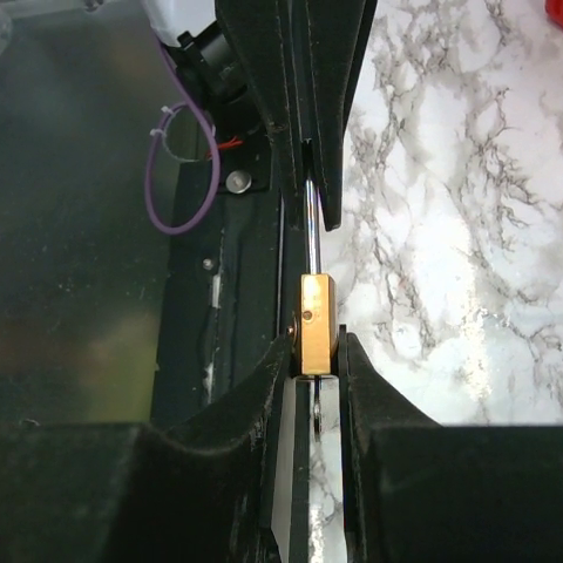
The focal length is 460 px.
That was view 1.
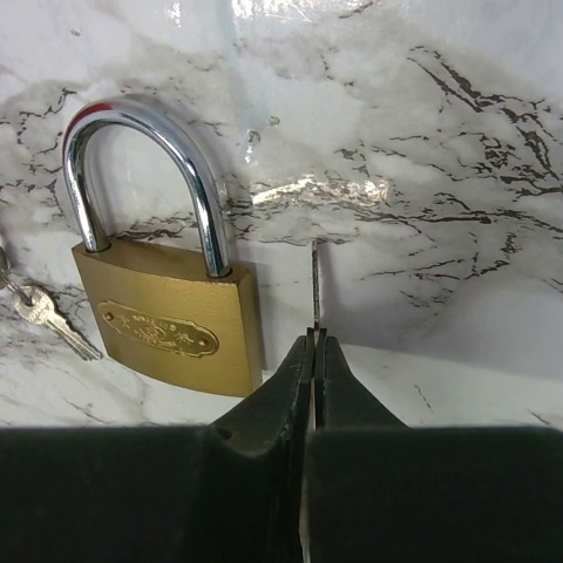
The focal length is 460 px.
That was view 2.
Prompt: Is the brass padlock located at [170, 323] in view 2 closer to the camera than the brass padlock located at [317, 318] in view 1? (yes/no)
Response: No.

